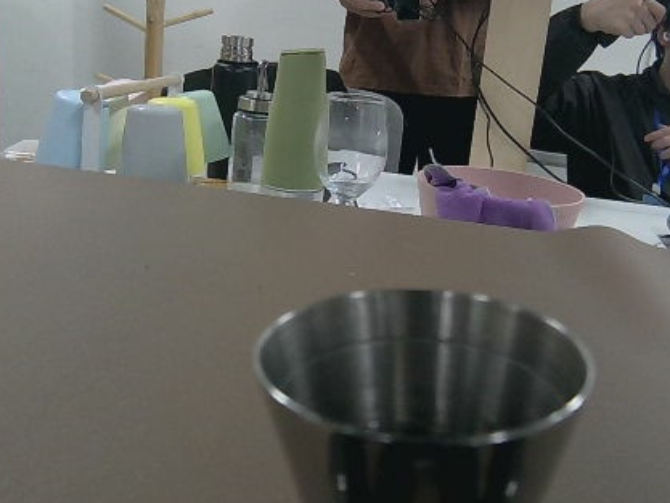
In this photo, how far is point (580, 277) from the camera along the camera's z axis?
553mm

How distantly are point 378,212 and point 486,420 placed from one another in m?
0.551

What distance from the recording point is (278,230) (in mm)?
598

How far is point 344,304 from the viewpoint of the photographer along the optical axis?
12.6cm

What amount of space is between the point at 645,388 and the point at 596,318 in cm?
9.1

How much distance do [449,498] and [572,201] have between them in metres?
0.830

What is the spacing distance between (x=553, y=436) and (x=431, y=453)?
0.018 meters

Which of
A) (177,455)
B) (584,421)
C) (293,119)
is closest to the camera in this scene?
(177,455)

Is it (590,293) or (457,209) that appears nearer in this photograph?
(590,293)

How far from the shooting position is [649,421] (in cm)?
36.0

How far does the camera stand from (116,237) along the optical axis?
54.4 centimetres

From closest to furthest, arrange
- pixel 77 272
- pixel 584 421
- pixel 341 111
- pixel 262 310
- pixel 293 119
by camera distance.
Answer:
pixel 584 421 → pixel 262 310 → pixel 77 272 → pixel 341 111 → pixel 293 119

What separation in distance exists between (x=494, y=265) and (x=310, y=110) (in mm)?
309

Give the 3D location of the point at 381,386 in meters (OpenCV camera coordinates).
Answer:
(0.008, 0.023, 0.131)

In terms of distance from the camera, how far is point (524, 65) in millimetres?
1203

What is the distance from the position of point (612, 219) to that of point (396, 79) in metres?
0.687

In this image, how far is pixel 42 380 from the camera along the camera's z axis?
345 millimetres

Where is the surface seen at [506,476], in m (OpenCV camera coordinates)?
(0.023, 0.030, 0.102)

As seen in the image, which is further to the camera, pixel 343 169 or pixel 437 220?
pixel 343 169

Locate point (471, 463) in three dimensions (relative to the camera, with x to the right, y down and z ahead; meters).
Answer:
(0.018, 0.028, 0.100)

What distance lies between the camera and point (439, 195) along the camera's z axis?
2.630ft

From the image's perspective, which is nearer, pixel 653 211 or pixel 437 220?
pixel 437 220

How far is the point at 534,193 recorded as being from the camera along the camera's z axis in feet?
3.102
